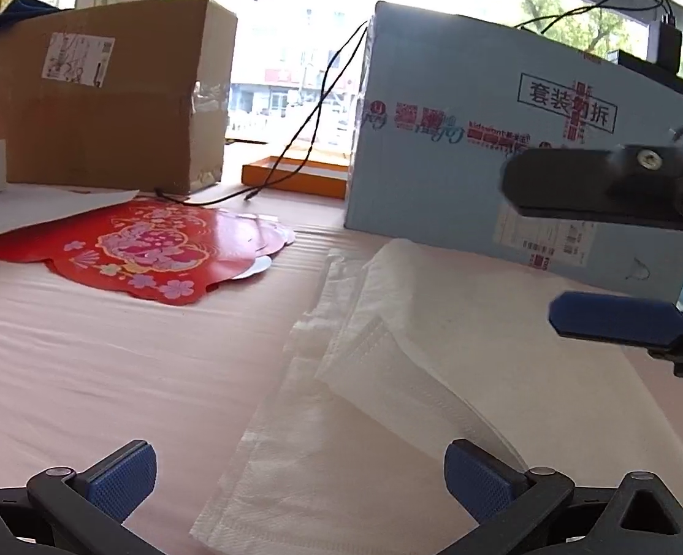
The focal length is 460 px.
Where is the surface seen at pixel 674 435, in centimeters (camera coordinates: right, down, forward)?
(22.6, 9.5, 23.2)

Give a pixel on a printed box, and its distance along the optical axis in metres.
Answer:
(473, 119), 0.489 metres

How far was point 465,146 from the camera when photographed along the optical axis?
50.0cm

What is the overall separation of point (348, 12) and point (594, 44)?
6.695ft

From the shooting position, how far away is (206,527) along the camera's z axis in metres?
0.136

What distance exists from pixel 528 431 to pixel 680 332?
0.367 ft

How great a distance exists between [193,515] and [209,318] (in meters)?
0.155

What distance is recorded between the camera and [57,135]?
23.00 inches

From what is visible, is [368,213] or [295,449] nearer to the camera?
[295,449]

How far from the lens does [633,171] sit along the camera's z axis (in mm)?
79

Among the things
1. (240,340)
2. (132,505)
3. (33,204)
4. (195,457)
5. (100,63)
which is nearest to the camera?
(132,505)

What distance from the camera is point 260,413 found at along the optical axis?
0.665 feet

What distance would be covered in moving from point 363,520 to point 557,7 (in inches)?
157.68

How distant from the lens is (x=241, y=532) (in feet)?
0.453

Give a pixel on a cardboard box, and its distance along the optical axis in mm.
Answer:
(105, 94), 558 mm

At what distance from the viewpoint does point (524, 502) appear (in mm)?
79

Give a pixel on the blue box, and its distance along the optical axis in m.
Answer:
[485,156], 0.500 m

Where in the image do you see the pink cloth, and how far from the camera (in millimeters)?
[26, 389], 181 millimeters

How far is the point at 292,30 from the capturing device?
3.101 metres

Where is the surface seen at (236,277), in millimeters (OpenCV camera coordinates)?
(-79, -1, 340)

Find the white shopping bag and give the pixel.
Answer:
(400,401)

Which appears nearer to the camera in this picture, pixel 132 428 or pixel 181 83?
pixel 132 428
